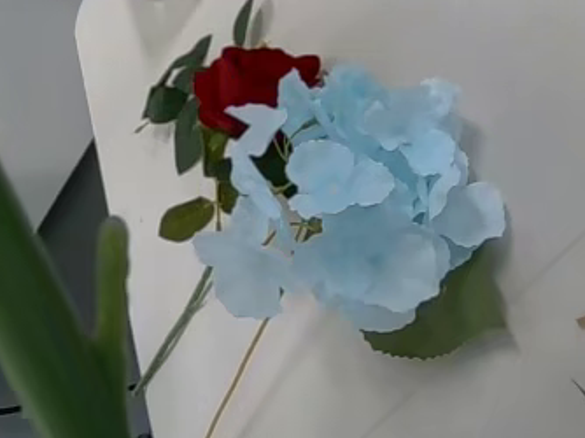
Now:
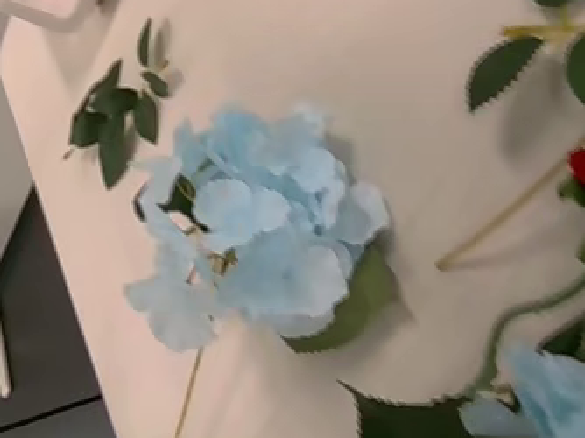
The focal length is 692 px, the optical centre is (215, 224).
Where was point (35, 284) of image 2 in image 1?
[74, 252]
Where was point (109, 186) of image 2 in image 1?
[181, 170]
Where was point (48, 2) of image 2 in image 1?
out of view
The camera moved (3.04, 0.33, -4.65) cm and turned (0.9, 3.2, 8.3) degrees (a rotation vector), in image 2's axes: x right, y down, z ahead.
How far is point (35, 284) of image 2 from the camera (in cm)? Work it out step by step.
Match in image 1: (74, 252)
Lens distortion: small
Corrected for the turn = (74, 252) rotated by (-0.9, -3.2, -8.3) degrees = (40, 286)
Disparity in x = 40 - 35 = 5 px, too small to triangulate
Depth ≈ 293.7 cm
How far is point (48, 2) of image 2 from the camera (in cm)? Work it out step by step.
Match in image 1: out of view, so can't triangulate
Depth ≈ 75.2 cm
